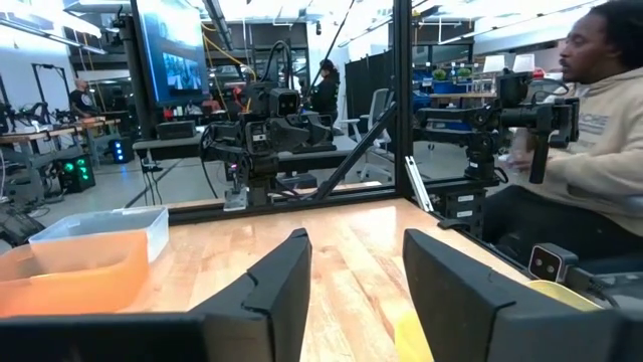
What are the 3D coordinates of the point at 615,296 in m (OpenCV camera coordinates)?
(0.335, 0.129, 0.370)

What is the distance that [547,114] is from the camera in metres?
0.616

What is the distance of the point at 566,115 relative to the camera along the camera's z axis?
60.2 cm

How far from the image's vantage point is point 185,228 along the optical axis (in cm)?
70.3

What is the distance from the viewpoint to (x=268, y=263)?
0.079m

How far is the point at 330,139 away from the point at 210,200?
0.394 meters

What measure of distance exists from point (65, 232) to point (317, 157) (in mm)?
717

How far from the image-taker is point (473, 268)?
2.93 inches

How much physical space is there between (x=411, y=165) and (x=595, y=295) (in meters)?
0.463

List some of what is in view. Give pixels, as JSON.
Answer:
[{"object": "seated person", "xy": [593, 132]}]

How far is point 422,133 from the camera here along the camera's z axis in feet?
2.660

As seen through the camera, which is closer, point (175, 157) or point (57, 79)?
point (175, 157)

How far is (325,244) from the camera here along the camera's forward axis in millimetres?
595

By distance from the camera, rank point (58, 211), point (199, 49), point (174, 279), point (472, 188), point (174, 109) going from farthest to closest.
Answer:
point (58, 211) > point (199, 49) > point (174, 109) > point (472, 188) > point (174, 279)

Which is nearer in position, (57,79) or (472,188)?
(472,188)

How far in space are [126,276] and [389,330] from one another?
1.136ft

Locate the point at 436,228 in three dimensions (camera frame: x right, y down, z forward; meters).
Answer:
(0.219, 0.087, 0.632)

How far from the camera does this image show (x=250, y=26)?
493.7 cm
